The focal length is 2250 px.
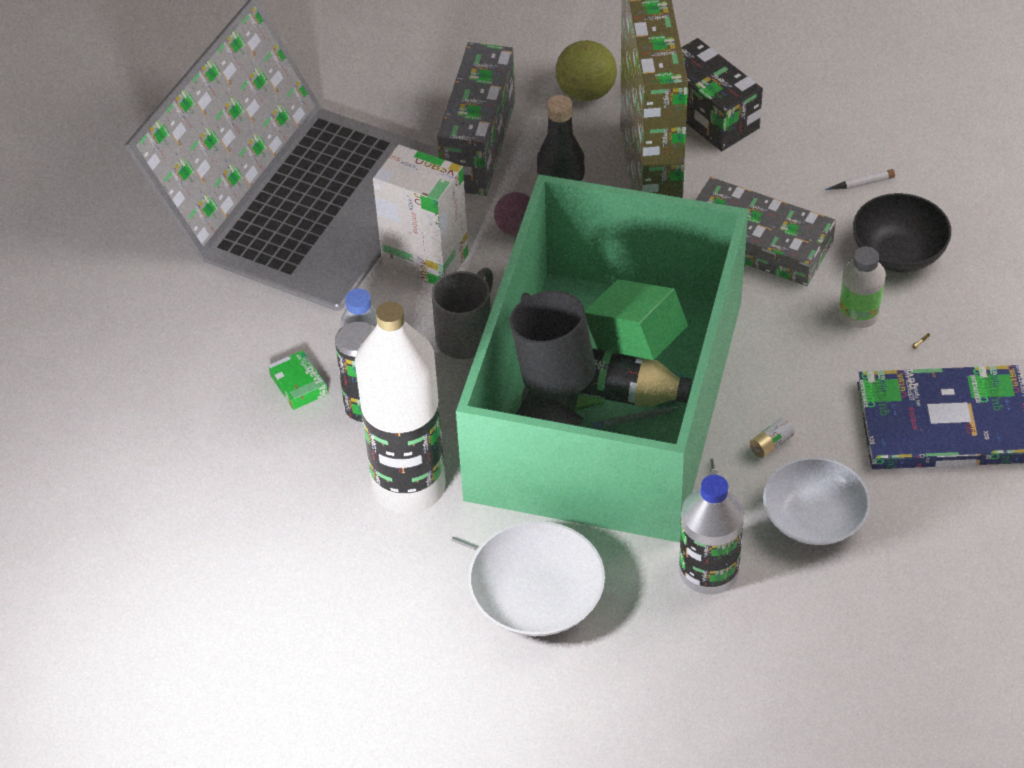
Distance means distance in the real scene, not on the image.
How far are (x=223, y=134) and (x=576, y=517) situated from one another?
72.3 cm

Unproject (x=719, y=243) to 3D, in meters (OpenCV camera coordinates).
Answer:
(0.253, -0.172, 2.750)

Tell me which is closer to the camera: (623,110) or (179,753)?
(179,753)

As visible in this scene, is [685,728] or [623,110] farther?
[623,110]

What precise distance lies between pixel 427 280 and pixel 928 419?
0.656 meters

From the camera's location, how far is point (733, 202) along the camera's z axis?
9.480 feet

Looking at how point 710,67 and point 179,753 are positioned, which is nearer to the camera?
point 179,753

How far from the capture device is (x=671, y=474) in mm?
2511

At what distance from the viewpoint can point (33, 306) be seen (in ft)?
9.414

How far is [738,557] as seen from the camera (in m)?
2.536

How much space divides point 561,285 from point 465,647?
550 mm

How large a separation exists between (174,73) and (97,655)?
95.3 centimetres

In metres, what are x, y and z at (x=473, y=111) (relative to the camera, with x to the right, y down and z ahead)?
(-0.050, -0.354, 2.927)

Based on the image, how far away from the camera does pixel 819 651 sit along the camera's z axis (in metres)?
2.508

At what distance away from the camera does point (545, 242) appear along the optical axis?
111.19 inches

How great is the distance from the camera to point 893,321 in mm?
2810

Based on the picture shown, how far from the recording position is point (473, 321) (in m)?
2.742
